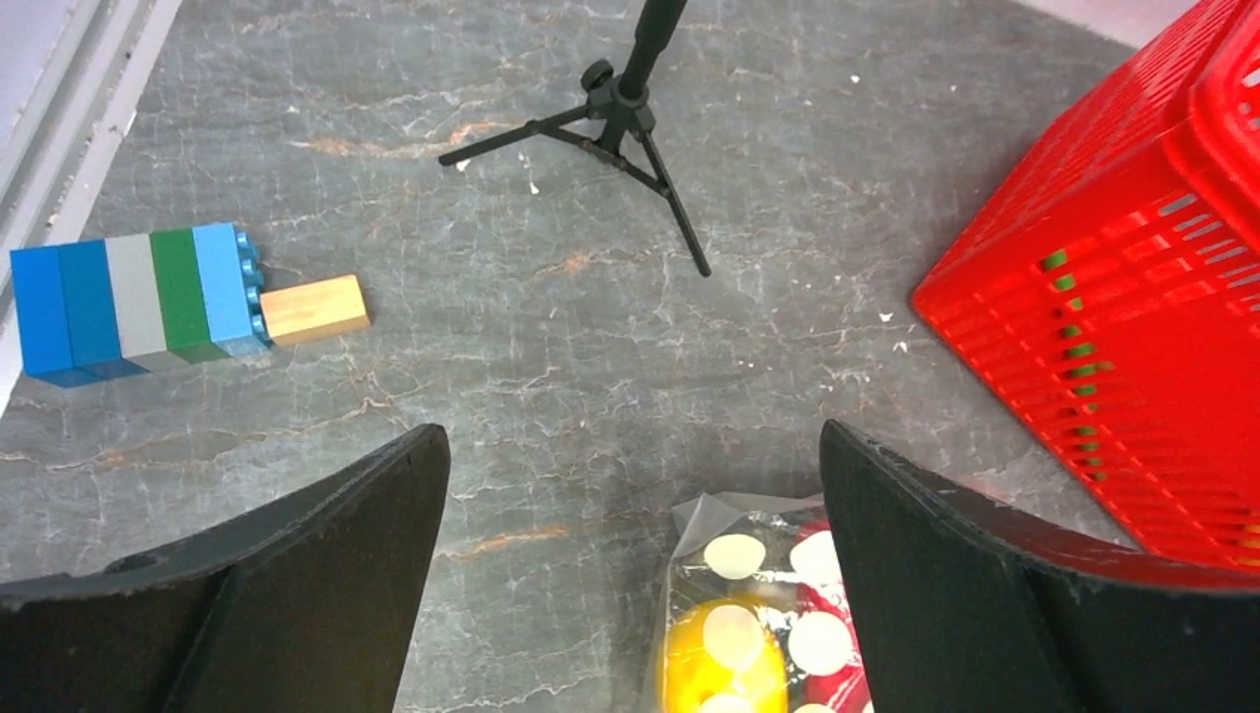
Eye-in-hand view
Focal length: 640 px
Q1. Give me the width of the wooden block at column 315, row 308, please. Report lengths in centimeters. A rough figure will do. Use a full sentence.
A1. The breadth of the wooden block at column 315, row 308 is about 3cm.

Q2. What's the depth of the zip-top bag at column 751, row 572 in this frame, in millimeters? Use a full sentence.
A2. The camera sees the zip-top bag at column 751, row 572 at a depth of 305mm.

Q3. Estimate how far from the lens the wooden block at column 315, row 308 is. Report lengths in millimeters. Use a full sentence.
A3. Along the camera's viewing axis, the wooden block at column 315, row 308 is 343mm out.

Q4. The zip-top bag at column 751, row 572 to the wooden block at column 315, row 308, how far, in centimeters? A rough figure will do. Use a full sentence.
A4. The vector from the zip-top bag at column 751, row 572 to the wooden block at column 315, row 308 has a length of 26cm.

